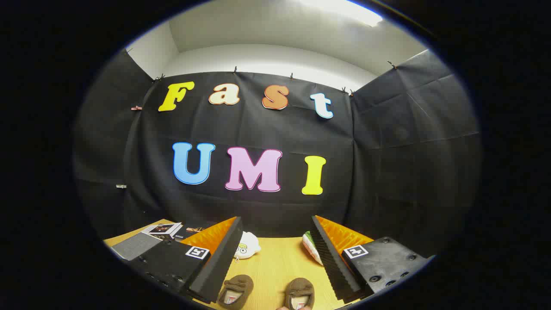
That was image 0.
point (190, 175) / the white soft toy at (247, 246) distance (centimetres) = 64
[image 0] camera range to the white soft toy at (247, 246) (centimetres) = 50
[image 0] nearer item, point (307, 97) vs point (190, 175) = point (190, 175)
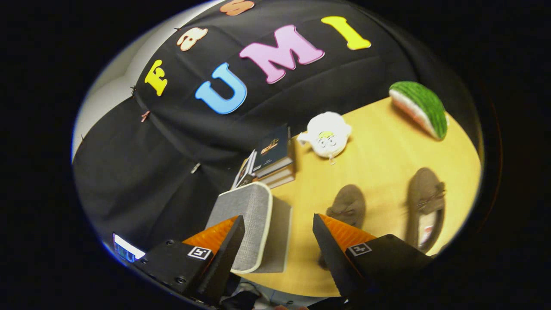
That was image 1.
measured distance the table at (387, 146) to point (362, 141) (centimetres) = 10
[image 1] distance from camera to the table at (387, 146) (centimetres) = 35
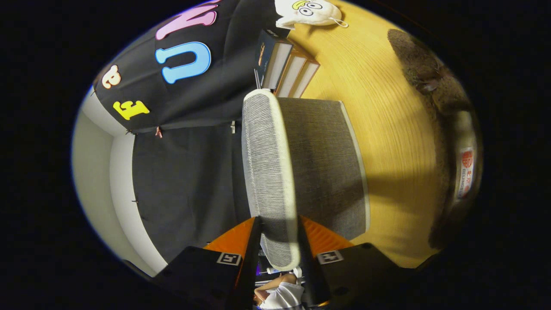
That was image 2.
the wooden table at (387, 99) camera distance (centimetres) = 14
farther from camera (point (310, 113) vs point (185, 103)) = point (185, 103)
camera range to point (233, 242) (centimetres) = 9
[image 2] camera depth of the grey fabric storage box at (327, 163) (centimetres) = 19
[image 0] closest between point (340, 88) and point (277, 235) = point (277, 235)
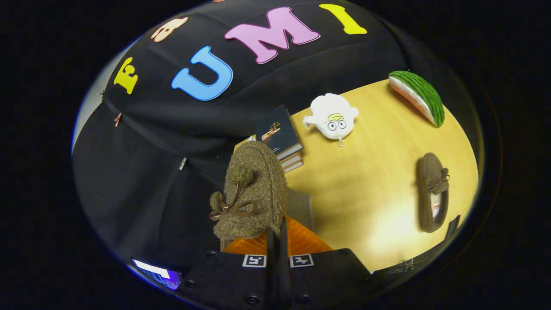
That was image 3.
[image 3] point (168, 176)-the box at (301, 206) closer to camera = box at (301, 206)
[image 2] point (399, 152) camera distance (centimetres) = 15
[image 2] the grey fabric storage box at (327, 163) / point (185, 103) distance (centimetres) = 108
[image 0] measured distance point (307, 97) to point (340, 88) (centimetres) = 54
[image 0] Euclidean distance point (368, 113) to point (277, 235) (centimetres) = 136
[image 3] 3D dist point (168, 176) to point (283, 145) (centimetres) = 98
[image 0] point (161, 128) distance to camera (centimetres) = 80
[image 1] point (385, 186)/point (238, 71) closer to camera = point (385, 186)
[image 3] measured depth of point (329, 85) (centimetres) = 62
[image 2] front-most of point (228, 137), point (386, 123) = point (386, 123)
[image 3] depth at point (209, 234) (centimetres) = 86
